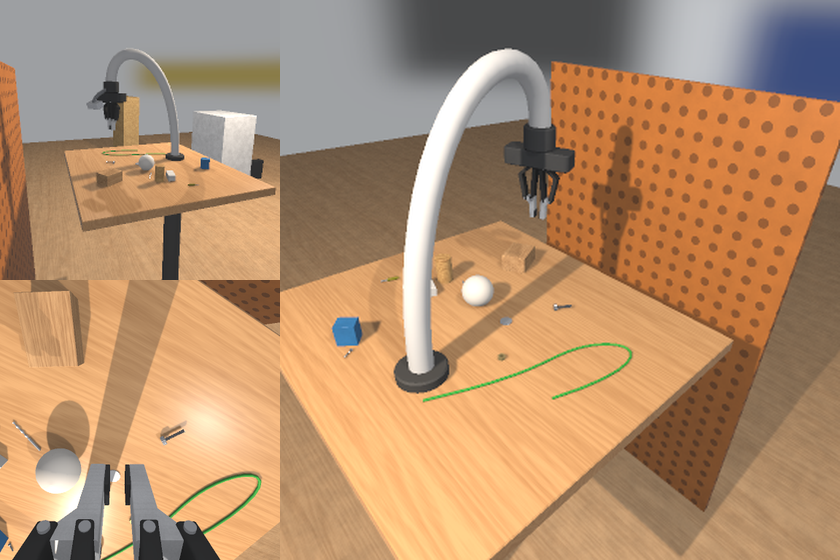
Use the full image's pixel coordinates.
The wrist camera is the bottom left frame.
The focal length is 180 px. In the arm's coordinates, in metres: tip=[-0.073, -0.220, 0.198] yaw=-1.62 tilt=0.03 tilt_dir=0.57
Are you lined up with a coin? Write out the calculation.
Coin: at (114, 475)
Where the gripper would land: (120, 396)
Gap right in the picture: about -0.007 m
Gap up in the picture: about -0.144 m
Picture right, in the arm's axes = (cos(yaw), sin(yaw)) = (cos(-1.62), sin(-1.62)) = (-0.049, -0.999)
Picture up, in the arm's axes = (-sin(yaw), cos(yaw)) = (0.999, -0.049)
Move = gap right * picture right + gap up * picture up = -0.007 * (-0.049, -0.999) + (-0.144) * (0.999, -0.049) = (-0.144, 0.014) m
New position = tip + move = (-0.073, -0.220) + (-0.144, 0.014) = (-0.217, -0.206) m
Length of the move = sqrt((-0.144)^2 + 0.014^2) = 0.145 m
Lined up (within 0.02 m)? 0.145 >= 0.02, so no
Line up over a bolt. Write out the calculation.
Bolt: at (170, 437)
Where the gripper would land: (120, 396)
Gap right in the picture: about 0.080 m
Gap up in the picture: about -0.061 m
Picture right, in the arm's axes = (cos(yaw), sin(yaw)) = (cos(-1.62), sin(-1.62)) = (-0.049, -0.999)
Picture up, in the arm's axes = (-sin(yaw), cos(yaw)) = (0.999, -0.049)
Move = gap right * picture right + gap up * picture up = 0.080 * (-0.049, -0.999) + (-0.061) * (0.999, -0.049) = (-0.065, -0.077) m
New position = tip + move = (-0.073, -0.220) + (-0.065, -0.077) = (-0.138, -0.297) m
Length of the move = sqrt((-0.065)^2 + (-0.077)^2) = 0.101 m
Lined up before moving (within 0.02 m)? 0.101 >= 0.02, so no
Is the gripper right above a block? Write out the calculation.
Block: at (50, 328)
Where the gripper would land: (120, 396)
Gap right in the picture: about -0.076 m
Gap up in the picture: about 0.086 m
Picture right, in the arm's axes = (cos(yaw), sin(yaw)) = (cos(-1.62), sin(-1.62)) = (-0.049, -0.999)
Picture up, in the arm's axes = (-sin(yaw), cos(yaw)) = (0.999, -0.049)
Move = gap right * picture right + gap up * picture up = -0.076 * (-0.049, -0.999) + 0.086 * (0.999, -0.049) = (0.090, 0.072) m
New position = tip + move = (-0.073, -0.220) + (0.090, 0.072) = (0.017, -0.148) m
Length of the move = sqrt(0.090^2 + 0.072^2) = 0.115 m
Lined up (within 0.02 m)? 0.115 >= 0.02, so no
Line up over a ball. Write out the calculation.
Ball: at (57, 470)
Where the gripper would land: (120, 396)
Gap right in the picture: about -0.083 m
Gap up in the picture: about -0.089 m
Picture right, in the arm's axes = (cos(yaw), sin(yaw)) = (cos(-1.62), sin(-1.62)) = (-0.049, -0.999)
Picture up, in the arm's axes = (-sin(yaw), cos(yaw)) = (0.999, -0.049)
Move = gap right * picture right + gap up * picture up = -0.083 * (-0.049, -0.999) + (-0.089) * (0.999, -0.049) = (-0.085, 0.087) m
New position = tip + move = (-0.073, -0.220) + (-0.085, 0.087) = (-0.158, -0.133) m
Length of the move = sqrt((-0.085)^2 + 0.087^2) = 0.122 m
Lined up before moving (within 0.02 m)? 0.122 >= 0.02, so no
